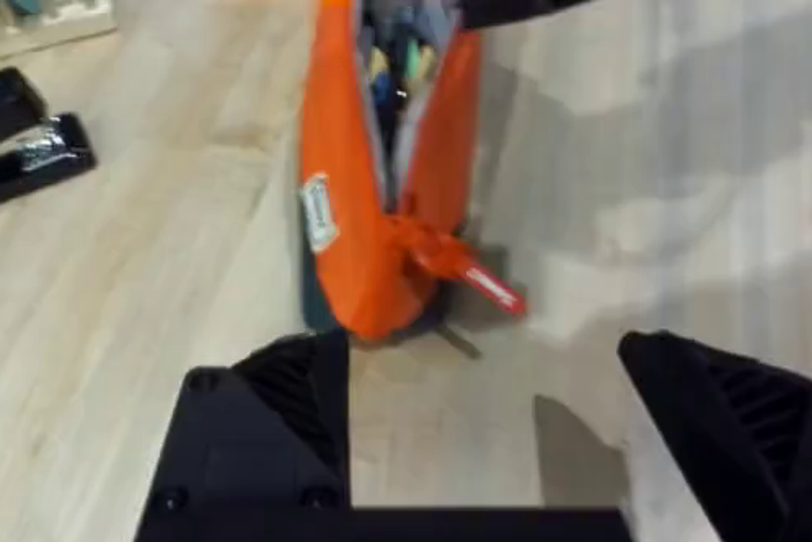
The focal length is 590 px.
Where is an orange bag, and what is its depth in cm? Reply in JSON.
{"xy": [385, 247], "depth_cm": 24.8}
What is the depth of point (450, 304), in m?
0.326
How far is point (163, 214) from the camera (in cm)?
35.2
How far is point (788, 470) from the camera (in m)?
0.123
